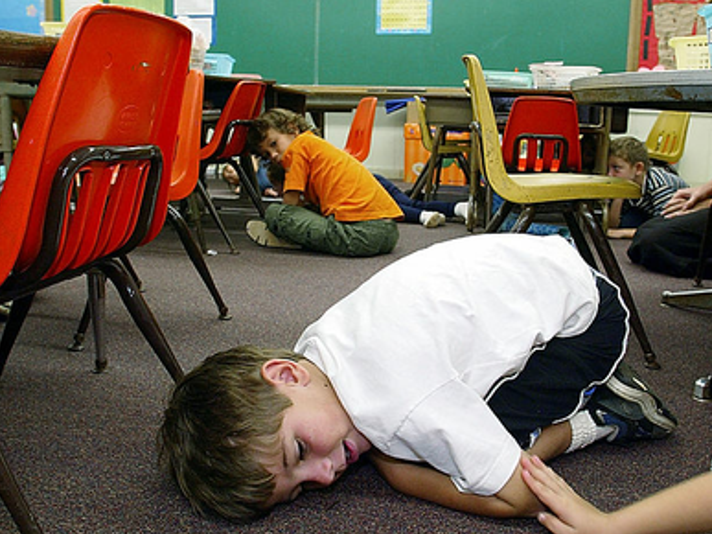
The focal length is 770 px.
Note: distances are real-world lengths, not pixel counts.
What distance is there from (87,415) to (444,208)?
3.13 meters

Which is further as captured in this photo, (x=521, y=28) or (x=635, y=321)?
(x=521, y=28)

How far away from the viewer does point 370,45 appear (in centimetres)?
562

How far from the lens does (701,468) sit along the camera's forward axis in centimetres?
124

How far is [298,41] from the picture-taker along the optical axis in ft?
18.7

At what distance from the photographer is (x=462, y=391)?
958mm

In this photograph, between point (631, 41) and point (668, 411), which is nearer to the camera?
point (668, 411)

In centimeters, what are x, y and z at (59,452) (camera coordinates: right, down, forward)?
(-48, 30, 127)

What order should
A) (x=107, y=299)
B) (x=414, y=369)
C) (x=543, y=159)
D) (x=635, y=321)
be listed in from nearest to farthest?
(x=414, y=369)
(x=635, y=321)
(x=107, y=299)
(x=543, y=159)

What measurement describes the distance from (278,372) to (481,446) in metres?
0.28

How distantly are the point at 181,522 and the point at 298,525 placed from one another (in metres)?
0.16

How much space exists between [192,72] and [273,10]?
12.4 ft

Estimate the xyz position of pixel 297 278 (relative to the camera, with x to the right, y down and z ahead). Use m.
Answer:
(-0.21, 0.04, 2.69)

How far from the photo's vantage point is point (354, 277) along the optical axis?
108 inches

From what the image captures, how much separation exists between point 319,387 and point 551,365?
0.40 meters

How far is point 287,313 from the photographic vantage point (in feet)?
7.17

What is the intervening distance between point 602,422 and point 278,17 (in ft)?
16.4

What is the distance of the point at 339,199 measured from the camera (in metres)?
3.19

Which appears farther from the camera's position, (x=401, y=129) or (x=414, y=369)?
(x=401, y=129)

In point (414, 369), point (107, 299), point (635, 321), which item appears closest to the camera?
point (414, 369)

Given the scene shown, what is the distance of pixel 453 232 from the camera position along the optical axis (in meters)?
3.88

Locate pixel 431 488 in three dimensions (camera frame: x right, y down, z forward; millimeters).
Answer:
(106, 311, 1099)

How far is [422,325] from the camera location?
999 millimetres
